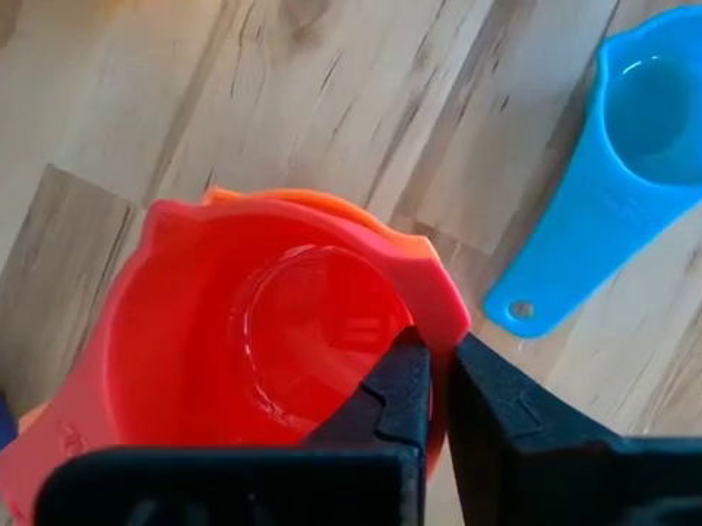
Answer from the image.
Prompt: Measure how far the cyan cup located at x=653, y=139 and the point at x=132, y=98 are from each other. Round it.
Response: around 20 cm

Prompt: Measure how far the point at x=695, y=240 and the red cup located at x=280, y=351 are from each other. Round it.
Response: around 17 cm

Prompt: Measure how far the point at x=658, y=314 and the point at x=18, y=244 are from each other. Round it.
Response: around 26 cm

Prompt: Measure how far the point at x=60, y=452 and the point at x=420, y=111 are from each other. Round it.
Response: around 16 cm

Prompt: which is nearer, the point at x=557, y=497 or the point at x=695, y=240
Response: the point at x=557, y=497

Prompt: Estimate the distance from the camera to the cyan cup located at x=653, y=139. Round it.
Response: around 17 cm

